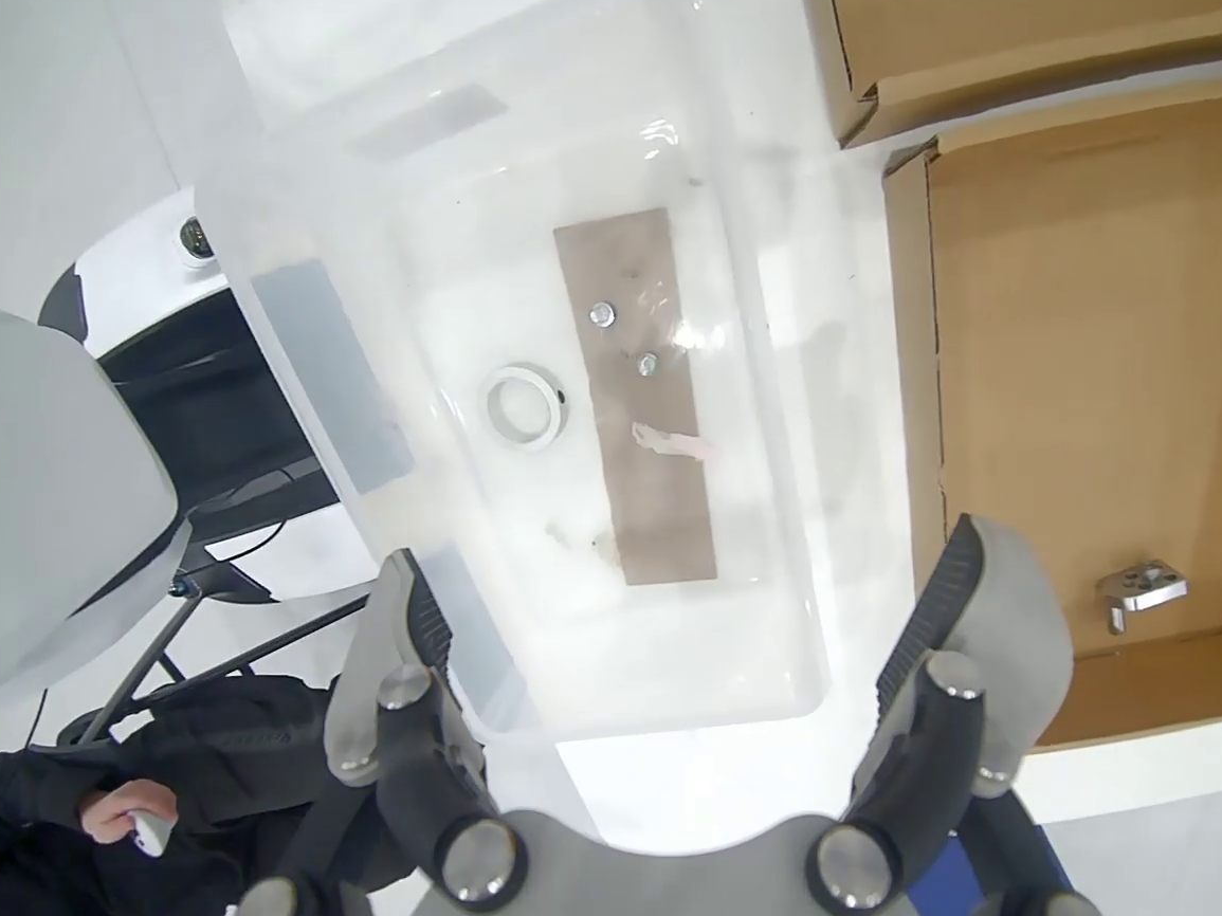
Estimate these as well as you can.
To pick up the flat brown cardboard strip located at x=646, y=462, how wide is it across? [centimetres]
roughly 5.9cm

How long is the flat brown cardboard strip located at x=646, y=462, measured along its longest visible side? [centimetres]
roughly 21.4cm

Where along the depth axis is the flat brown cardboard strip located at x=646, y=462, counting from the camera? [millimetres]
roughly 304mm

